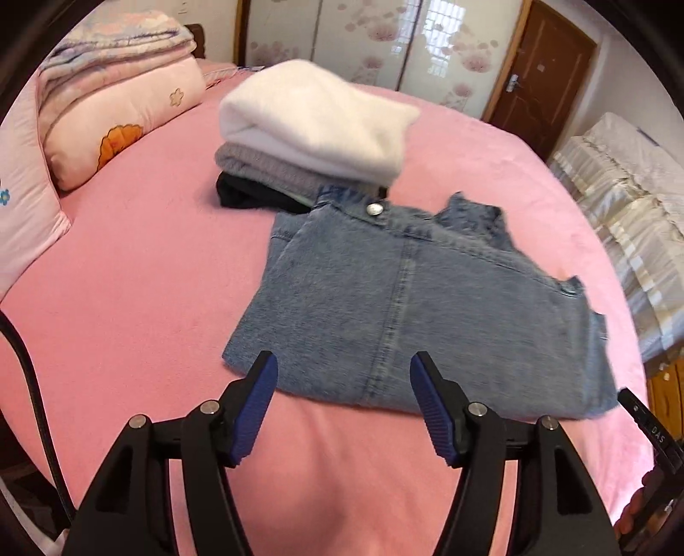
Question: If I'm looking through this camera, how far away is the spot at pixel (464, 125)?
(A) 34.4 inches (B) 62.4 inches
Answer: (A)

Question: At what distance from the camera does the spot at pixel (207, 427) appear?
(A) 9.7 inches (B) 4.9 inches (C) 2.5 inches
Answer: (C)

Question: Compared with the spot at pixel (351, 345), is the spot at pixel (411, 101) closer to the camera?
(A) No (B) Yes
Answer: (A)

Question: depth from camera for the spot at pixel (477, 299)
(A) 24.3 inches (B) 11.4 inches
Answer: (B)

